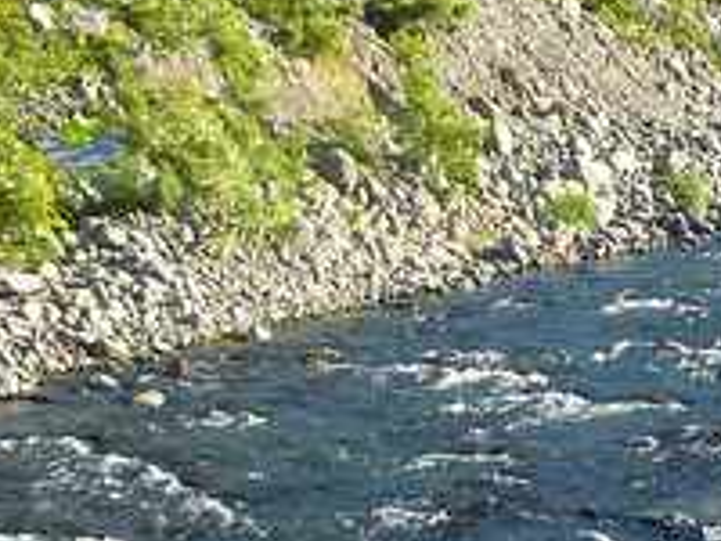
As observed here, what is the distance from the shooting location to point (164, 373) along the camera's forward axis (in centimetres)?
1772

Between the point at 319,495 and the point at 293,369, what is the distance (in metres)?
3.61

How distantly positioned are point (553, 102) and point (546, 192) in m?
2.94

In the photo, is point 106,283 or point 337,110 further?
point 337,110

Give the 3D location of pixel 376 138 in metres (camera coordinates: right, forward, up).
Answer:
(0.18, 23.66, 1.33)

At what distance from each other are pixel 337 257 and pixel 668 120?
8660 mm

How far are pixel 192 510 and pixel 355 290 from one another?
685 centimetres

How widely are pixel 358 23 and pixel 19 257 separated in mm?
7940

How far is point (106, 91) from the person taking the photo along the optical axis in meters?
22.1

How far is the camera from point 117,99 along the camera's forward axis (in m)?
22.0

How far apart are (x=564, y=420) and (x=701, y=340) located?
323 cm

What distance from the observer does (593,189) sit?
81.4 feet

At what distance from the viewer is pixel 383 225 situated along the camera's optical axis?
22.1m

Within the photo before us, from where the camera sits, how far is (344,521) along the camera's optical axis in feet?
45.3

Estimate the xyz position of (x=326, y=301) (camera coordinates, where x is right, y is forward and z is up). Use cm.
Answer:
(-28, 2040, -26)

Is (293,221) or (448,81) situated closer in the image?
(293,221)

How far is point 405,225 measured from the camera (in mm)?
22346

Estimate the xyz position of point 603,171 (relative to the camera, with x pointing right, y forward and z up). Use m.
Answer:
(2.67, 25.36, 1.08)

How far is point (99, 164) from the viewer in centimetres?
2066

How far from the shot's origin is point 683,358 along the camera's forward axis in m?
18.4

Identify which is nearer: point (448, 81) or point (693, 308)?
point (693, 308)
